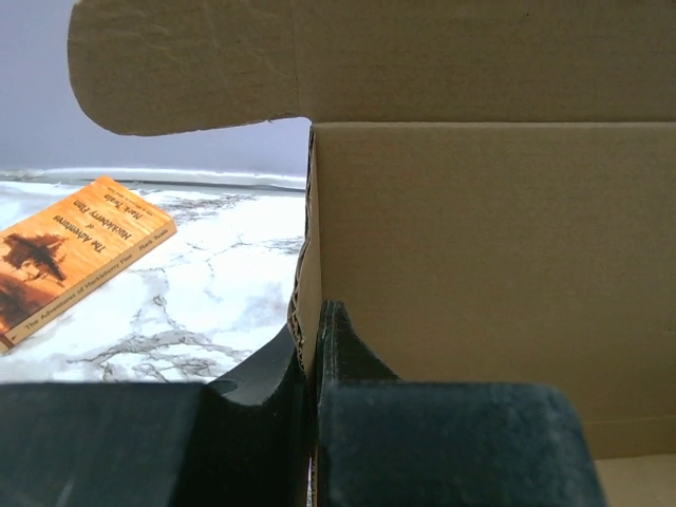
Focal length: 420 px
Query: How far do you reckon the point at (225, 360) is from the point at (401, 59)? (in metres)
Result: 0.280 m
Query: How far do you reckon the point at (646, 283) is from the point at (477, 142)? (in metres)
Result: 0.099 m
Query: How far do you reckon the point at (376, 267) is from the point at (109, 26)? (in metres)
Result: 0.102 m
